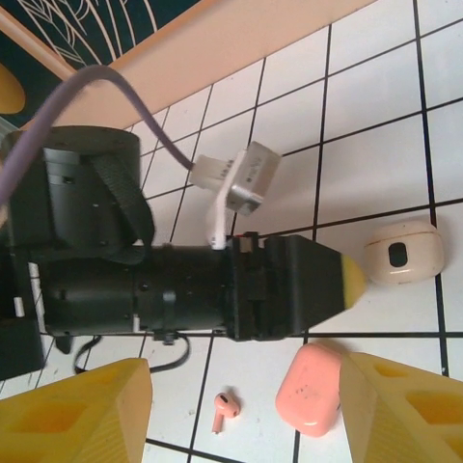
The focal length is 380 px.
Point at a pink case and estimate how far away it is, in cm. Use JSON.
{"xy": [307, 397], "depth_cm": 26.3}
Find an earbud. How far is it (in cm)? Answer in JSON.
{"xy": [226, 404], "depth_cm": 30.8}
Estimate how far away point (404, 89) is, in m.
0.362
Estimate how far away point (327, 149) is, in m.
0.387
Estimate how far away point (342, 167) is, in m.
0.365
